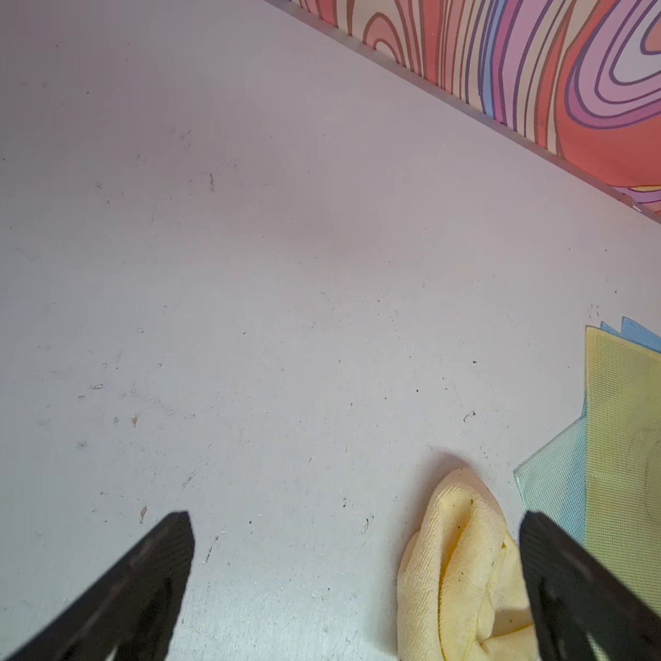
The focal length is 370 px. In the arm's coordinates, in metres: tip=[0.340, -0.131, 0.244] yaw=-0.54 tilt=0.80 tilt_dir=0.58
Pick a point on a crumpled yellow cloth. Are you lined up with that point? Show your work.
Crumpled yellow cloth: pixel (456, 560)
Going straight down, the gripper lands at: (237, 457)
Gap right in the image ≈ 0.178 m
Gap up in the image ≈ -0.082 m
Image right, in the arm's axes = (cos(yaw), sin(yaw)) = (cos(-0.54), sin(-0.54)) = (0.858, -0.514)
Image up, in the arm's axes = (-sin(yaw), cos(yaw)) = (0.514, 0.858)
Move = gap right × image right + gap up × image up = 0.178 × (0.858, -0.514) + (-0.082) × (0.514, 0.858) = (0.111, -0.162) m
Goal = tip + move = (0.340, -0.131) + (0.111, -0.162) = (0.451, -0.293) m
Length of the move = √(0.111² + (-0.162)²) = 0.196 m
Lined up (within 0.02 m)? 0.196 ≥ 0.02, so no
